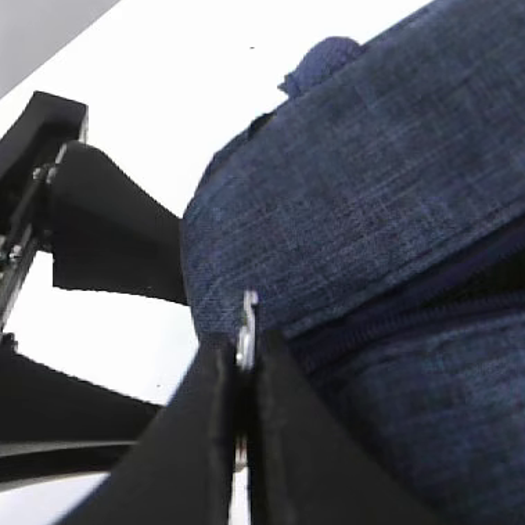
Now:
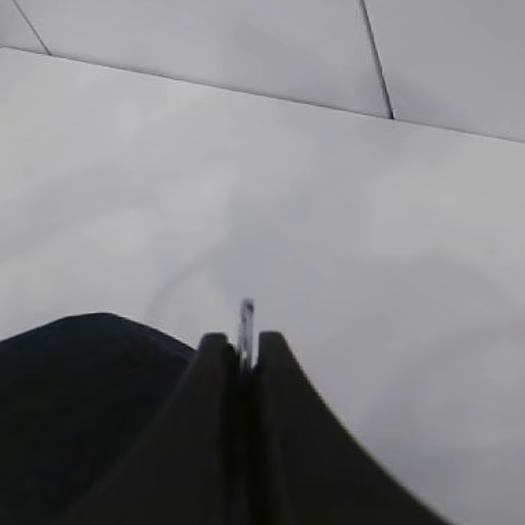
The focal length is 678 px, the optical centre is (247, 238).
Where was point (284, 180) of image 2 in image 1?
out of view
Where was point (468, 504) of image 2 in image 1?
out of view
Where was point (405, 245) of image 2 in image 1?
out of view
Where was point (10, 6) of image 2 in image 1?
out of view
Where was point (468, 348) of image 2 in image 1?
out of view
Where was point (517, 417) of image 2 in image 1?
out of view
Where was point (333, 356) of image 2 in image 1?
out of view
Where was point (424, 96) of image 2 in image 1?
out of view
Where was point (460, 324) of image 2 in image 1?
out of view
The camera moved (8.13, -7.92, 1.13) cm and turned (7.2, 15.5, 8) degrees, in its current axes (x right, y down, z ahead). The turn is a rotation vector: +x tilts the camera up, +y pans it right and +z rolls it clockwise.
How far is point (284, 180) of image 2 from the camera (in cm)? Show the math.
Match in image 1: out of view, so can't triangulate
Depth by eye ~ 45.4 cm
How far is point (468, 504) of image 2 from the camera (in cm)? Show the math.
Match in image 1: out of view, so can't triangulate
Depth by eye ~ 28.2 cm
